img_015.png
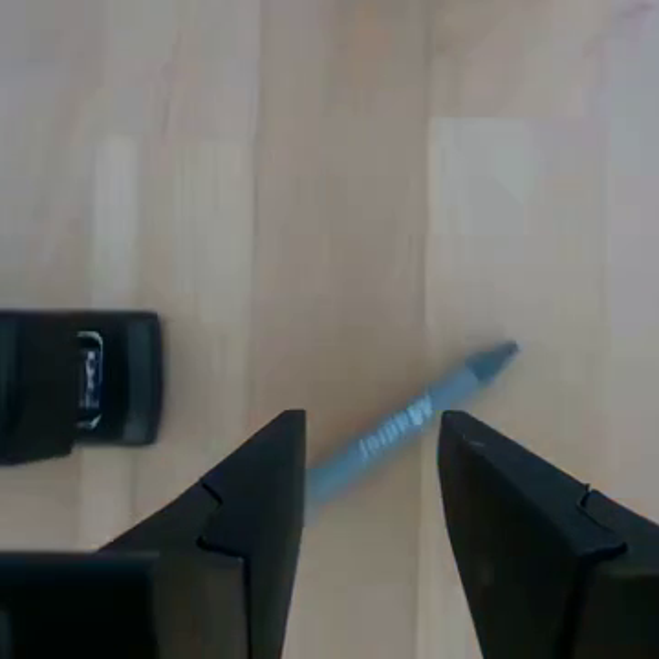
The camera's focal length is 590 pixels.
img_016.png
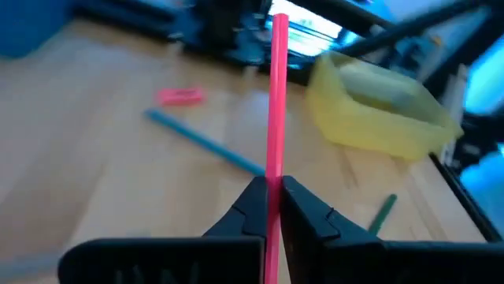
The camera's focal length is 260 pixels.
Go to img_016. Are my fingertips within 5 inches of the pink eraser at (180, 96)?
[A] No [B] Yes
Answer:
A
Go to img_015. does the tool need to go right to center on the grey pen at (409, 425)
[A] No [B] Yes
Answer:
B
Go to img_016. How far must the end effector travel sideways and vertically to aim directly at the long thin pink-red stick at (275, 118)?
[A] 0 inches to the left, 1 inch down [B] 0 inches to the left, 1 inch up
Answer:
B
